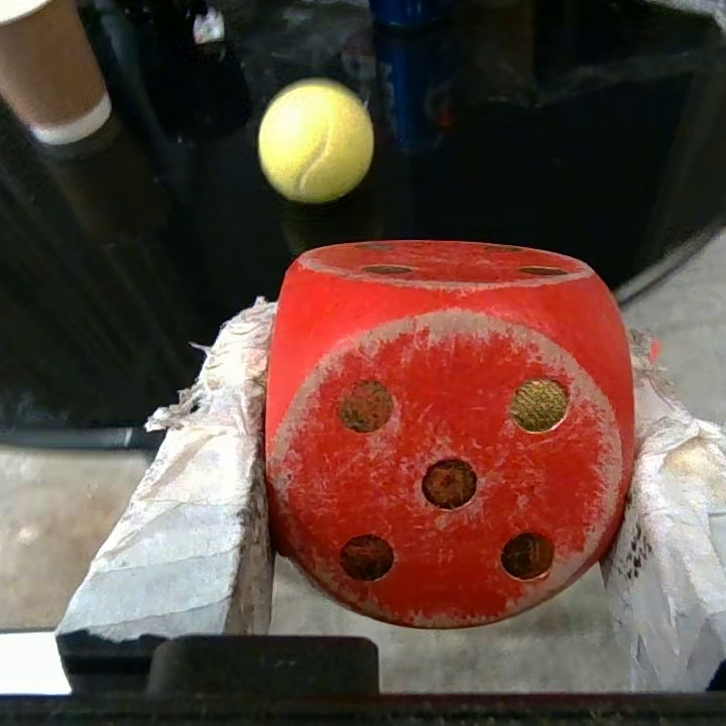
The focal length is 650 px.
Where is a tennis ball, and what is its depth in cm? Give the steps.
Location: (315, 129)
Edges: (316, 80), (316, 203)
Size in the image = 203 - 80 = 123 px
Physical size ≈ 6.5 cm
Depth = focal length * physical size / size in the image = 650 * 6.5 / 123 = 34.3 cm
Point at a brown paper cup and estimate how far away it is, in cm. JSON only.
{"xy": [23, 38], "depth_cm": 39.0}
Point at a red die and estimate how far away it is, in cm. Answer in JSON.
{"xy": [449, 432], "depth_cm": 9.1}
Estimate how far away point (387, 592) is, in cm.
9.9
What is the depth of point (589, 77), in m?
0.436
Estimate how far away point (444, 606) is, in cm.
9.9
